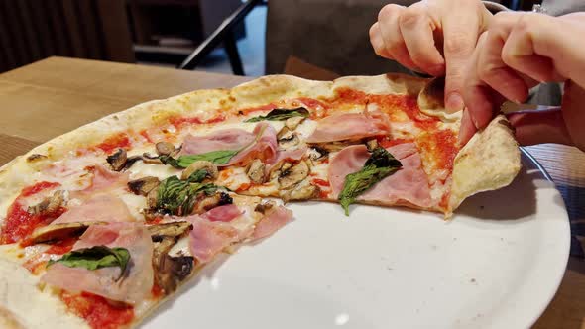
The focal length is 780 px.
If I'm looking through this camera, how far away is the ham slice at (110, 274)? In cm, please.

Roughly 41.2 centimeters

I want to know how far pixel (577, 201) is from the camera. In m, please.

Roughly 0.487 meters

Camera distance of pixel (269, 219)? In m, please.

Roughly 0.466 meters

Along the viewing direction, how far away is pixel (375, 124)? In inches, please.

Roughly 21.3 inches

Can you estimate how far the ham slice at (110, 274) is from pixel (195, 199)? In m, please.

Roughly 0.092 meters

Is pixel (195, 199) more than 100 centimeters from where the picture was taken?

No

